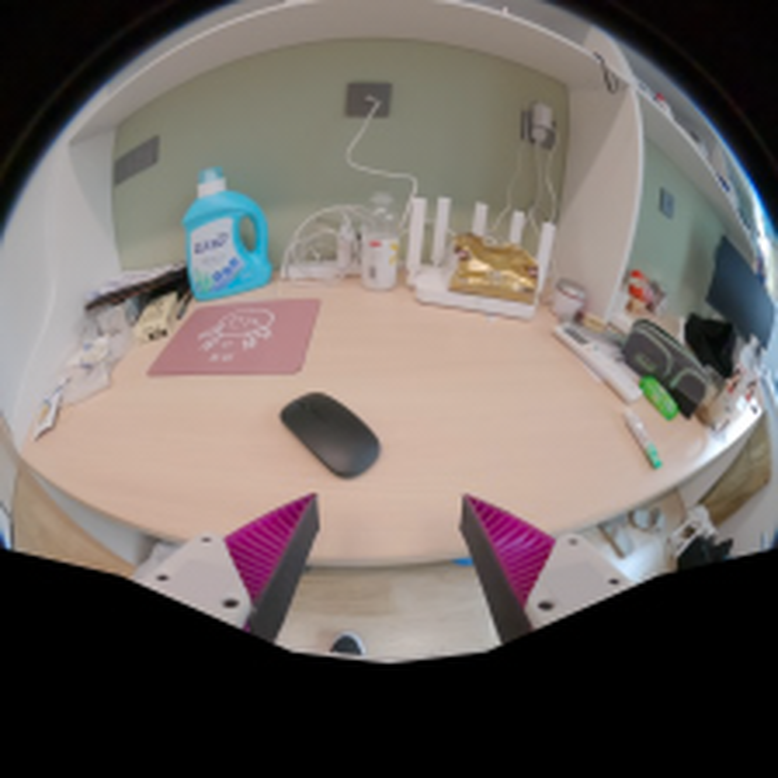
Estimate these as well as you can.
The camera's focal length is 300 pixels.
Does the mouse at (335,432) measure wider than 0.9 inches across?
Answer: Yes.
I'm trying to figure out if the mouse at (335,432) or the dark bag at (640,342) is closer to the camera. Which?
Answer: The mouse.
